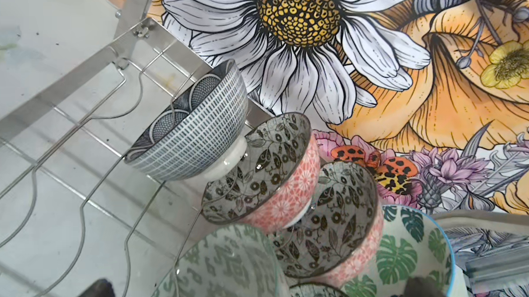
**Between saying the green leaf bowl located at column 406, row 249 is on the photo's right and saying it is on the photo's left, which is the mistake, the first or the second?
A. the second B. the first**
A

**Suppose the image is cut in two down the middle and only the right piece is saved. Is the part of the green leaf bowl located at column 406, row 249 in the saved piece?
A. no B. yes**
B

